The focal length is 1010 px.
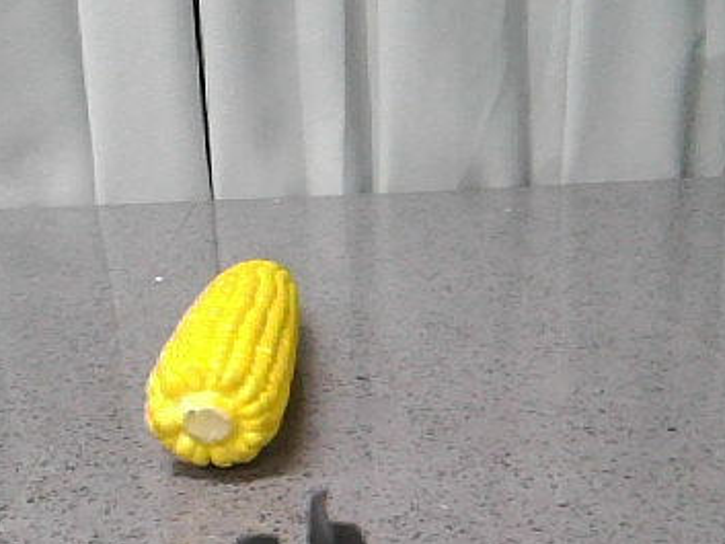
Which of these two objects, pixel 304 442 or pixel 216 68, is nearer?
pixel 304 442

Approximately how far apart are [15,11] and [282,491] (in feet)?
1.729

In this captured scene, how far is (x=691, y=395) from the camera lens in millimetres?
417

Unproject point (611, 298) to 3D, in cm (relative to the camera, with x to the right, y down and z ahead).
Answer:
(12.7, 1.4, 53.3)

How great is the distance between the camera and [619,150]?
77.8 cm

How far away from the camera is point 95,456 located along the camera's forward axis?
37.6 cm

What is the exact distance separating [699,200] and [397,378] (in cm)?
36.7

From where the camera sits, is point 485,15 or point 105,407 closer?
point 105,407

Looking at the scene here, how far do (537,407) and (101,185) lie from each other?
480 millimetres

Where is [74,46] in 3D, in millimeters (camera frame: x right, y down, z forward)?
(-216, -169, 757)

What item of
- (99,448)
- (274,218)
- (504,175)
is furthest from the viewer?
(504,175)

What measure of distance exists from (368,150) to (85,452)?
17.74 inches

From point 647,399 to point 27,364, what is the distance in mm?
278

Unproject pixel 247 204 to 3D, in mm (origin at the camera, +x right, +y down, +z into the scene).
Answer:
(-88, -52, 772)

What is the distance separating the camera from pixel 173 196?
78.7 cm

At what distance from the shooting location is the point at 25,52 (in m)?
0.751

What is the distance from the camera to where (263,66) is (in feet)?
2.478

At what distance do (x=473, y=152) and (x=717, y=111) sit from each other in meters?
0.177

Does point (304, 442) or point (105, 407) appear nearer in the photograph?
point (304, 442)

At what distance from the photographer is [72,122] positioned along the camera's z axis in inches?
30.51

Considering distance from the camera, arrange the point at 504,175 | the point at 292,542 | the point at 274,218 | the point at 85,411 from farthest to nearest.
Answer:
the point at 504,175 > the point at 274,218 > the point at 85,411 > the point at 292,542

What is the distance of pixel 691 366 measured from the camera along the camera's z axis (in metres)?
0.444

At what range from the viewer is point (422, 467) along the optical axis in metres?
0.362
